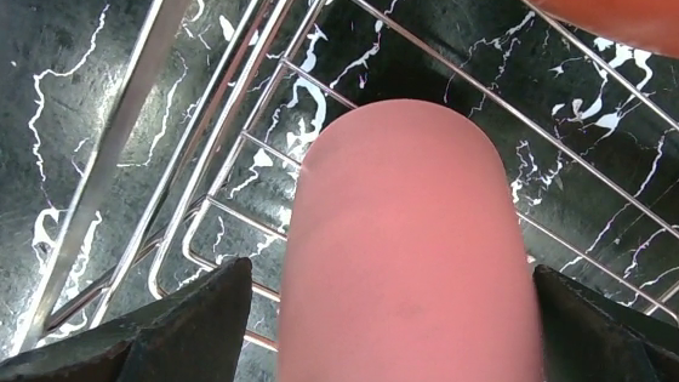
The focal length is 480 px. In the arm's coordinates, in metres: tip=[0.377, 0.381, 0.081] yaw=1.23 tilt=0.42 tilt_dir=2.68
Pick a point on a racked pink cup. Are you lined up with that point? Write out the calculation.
Racked pink cup: at (406, 328)
Where the gripper would land: (387, 272)
Error right in the image ≈ 0.003 m
Error up in the image ≈ 0.019 m (measured in the arm's xy plane; from this camera angle, the point appears below the landing spot)
Image right, in the arm's axes = (cos(yaw), sin(yaw)) = (cos(1.23), sin(1.23)) = (0.334, 0.942)
Image up, in the arm's axes = (-sin(yaw), cos(yaw)) = (-0.942, 0.334)
Move = error right × image right + error up × image up = 0.003 × (0.334, 0.942) + 0.019 × (-0.942, 0.334) = (-0.017, 0.009) m
Goal = tip + move = (0.377, 0.381) + (-0.017, 0.009) = (0.360, 0.390) m
Length of the move = √((-0.017)² + 0.009²) = 0.019 m
Lined up (within 0.02 m)? 0.019 < 0.02, so yes
